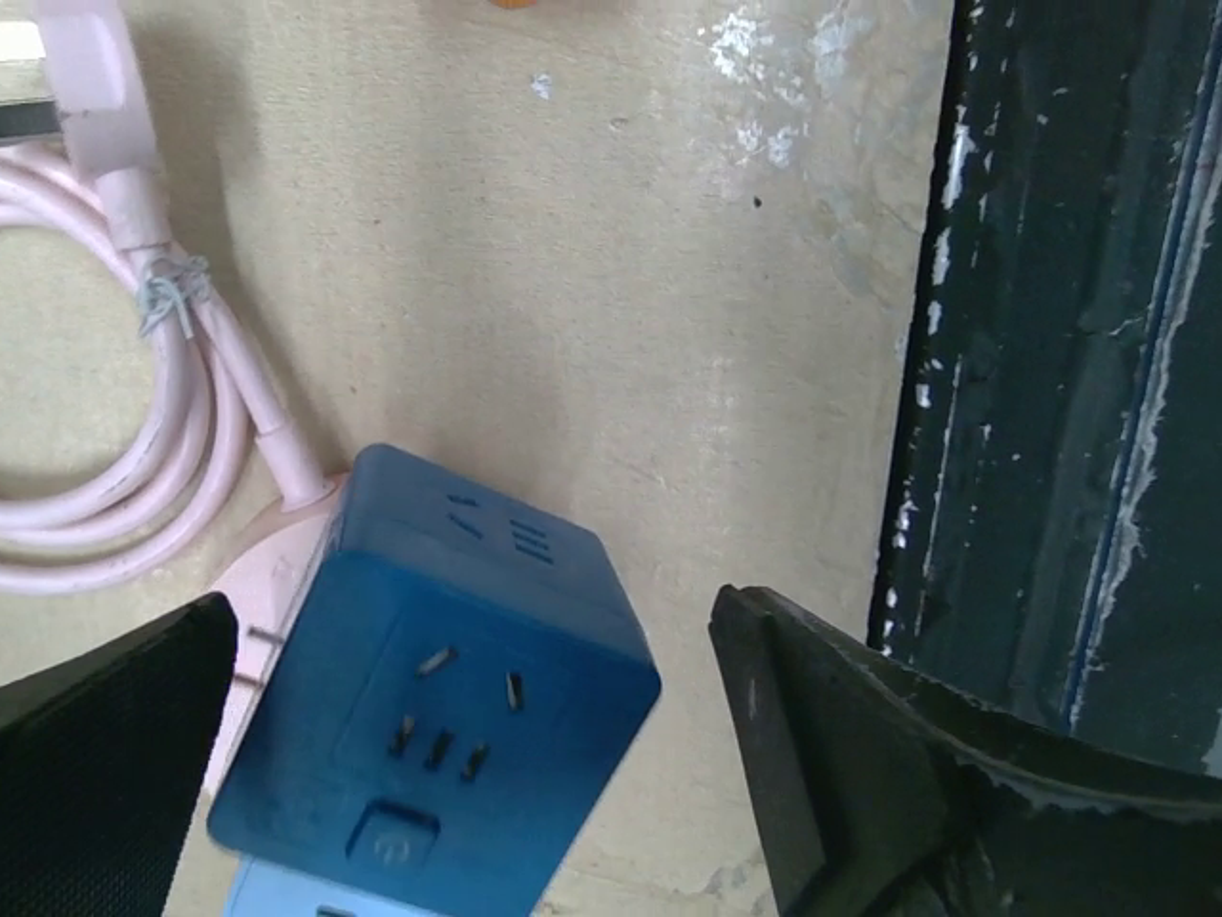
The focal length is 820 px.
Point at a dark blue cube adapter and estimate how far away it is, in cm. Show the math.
Location: (468, 686)
Edge pixels: (289, 639), (610, 777)
Size in the image = √((610 − 289)² + (777 − 639)²) = 349 px
Actual size ≈ 5.7 cm
Distance = focal length × actual size / size in the image = 820 × 5.7 / 349 = 13.4 cm
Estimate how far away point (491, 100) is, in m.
0.186
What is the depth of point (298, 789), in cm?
13.1
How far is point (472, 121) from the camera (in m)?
0.187
